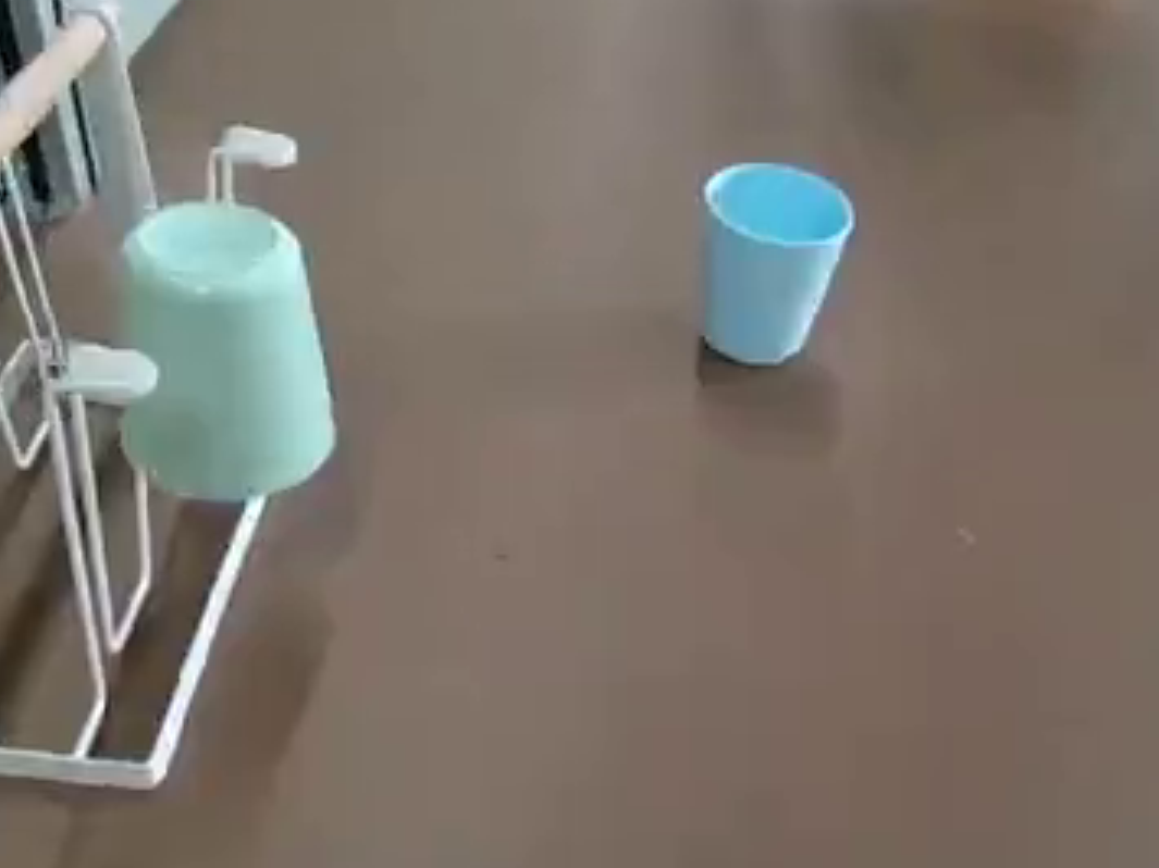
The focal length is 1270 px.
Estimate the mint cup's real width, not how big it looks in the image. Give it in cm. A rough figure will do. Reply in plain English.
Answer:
To grasp the mint cup, the gripper must open about 6 cm.
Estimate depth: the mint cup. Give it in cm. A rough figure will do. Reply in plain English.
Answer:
Looking through the camera, the mint cup is about 41 cm away.
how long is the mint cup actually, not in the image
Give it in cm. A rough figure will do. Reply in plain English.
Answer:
Judging from the image, the mint cup is about 10 cm long.
